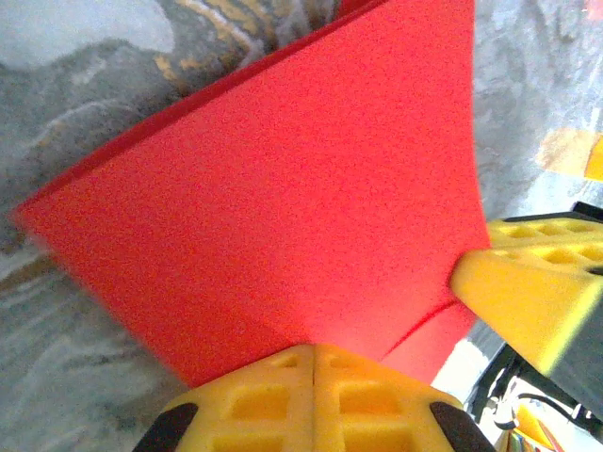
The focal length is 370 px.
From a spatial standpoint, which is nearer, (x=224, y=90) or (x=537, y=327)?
(x=224, y=90)

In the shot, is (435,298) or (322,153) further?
(435,298)

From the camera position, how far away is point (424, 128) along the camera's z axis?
0.268ft

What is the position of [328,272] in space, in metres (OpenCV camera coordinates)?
(0.005, 0.010, 0.081)

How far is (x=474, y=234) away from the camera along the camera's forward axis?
0.395ft

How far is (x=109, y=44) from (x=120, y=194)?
0.065 ft

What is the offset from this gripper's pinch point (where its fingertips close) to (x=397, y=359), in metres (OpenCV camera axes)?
(0.029, 0.009, 0.029)

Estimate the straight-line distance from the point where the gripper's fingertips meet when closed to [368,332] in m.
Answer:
0.02

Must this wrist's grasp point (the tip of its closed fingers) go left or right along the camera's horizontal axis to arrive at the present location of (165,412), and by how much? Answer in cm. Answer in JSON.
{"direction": "left", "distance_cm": 2.5}

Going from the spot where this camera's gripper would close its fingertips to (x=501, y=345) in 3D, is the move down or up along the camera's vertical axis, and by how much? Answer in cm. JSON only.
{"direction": "down", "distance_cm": 8.1}

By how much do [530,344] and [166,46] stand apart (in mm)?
123

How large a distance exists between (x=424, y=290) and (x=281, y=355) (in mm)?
54

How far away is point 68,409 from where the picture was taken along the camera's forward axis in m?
0.06

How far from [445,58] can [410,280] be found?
0.06 metres

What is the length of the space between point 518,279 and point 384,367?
6.2cm

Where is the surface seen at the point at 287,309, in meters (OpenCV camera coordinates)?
(-0.004, 0.017, 0.078)

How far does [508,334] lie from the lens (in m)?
0.12

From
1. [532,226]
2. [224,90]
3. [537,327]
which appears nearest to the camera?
[224,90]

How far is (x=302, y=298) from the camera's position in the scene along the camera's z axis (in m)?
0.08

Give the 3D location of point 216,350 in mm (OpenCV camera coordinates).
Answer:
(-17, 24, 72)

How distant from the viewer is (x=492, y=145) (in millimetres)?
158

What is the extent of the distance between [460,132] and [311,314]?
0.06m

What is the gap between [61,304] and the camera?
5.6cm

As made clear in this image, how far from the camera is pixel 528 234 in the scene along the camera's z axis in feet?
0.46

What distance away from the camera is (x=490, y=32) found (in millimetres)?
122

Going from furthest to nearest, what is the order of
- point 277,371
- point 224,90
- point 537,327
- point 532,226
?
1. point 532,226
2. point 537,327
3. point 277,371
4. point 224,90
